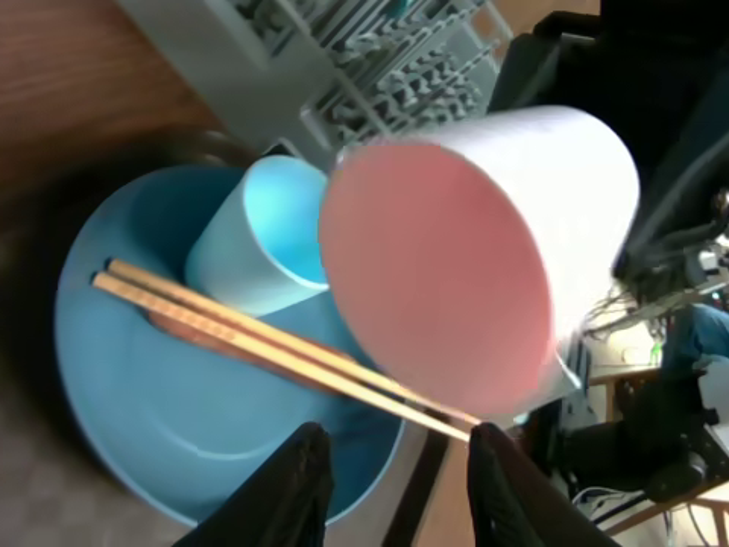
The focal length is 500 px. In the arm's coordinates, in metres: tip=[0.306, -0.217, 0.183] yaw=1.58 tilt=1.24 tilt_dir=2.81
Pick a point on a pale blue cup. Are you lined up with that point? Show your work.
Pale blue cup: at (255, 266)
Going straight down, the gripper lands at: (79, 546)
Offset right in the picture ≈ 0.015 m
Offset up in the picture ≈ 0.114 m
Picture right, in the arm's axes = (cos(yaw), sin(yaw)) = (cos(1.58), sin(1.58)) = (-0.009, 1.000)
Picture up, in the arm's axes = (-sin(yaw), cos(yaw)) = (-1.000, -0.009)
Move = offset right × picture right + offset up × picture up = 0.015 × (-0.009, 1.000) + 0.114 × (-1.000, -0.009) = (-0.114, 0.014) m
Target = tip + move = (0.306, -0.217) + (-0.114, 0.014) = (0.192, -0.203) m
Distance to move = √((-0.114)² + 0.014²) = 0.115 m
Lined up (within 0.02 m)? 0.115 ≥ 0.02, so no
